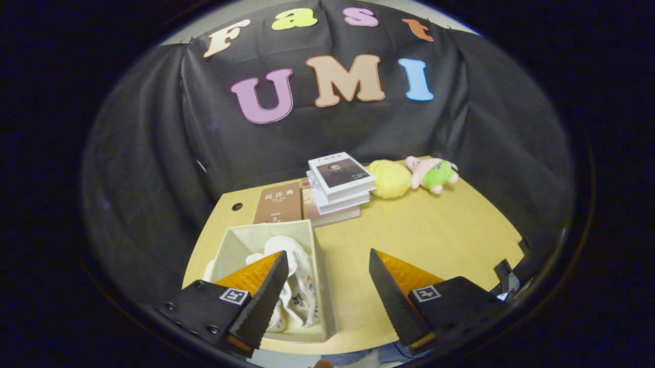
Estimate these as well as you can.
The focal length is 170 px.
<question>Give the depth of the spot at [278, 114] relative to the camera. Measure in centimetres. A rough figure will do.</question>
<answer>about 71 cm</answer>
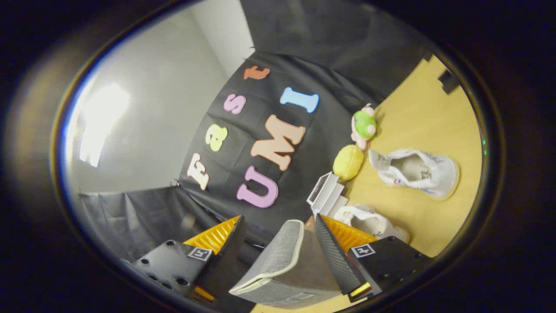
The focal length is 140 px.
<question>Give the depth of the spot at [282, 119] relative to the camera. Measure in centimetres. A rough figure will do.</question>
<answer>about 103 cm</answer>
